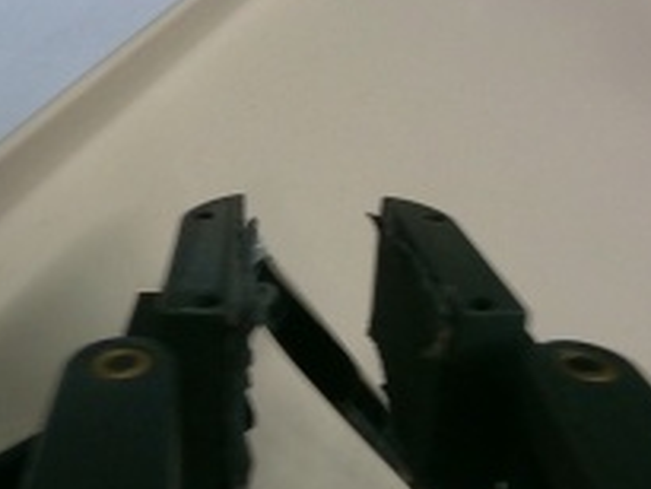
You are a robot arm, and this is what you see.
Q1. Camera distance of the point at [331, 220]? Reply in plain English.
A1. Seen from the camera, the point at [331, 220] lies at a depth of 165 millimetres.

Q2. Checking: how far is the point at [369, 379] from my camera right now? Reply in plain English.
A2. The distance from the camera to the point at [369, 379] is 141 millimetres.

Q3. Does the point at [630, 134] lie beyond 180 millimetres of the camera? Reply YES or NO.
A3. YES

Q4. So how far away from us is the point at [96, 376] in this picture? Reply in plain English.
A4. The point at [96, 376] lies at roughly 67 millimetres from the camera.

